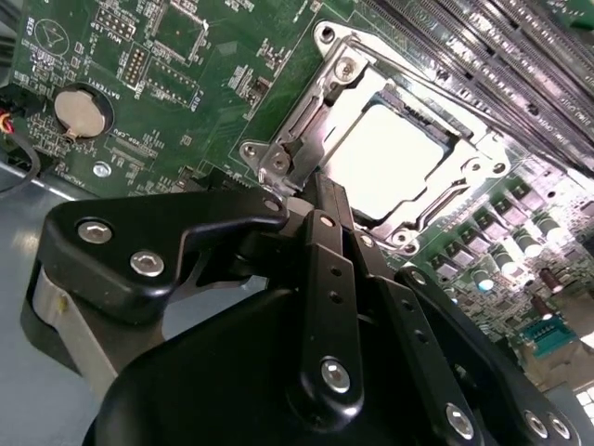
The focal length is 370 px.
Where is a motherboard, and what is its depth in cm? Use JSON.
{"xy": [165, 92], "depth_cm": 14.7}
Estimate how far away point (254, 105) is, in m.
0.149
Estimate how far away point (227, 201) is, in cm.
10.4
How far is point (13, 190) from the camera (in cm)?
14.6
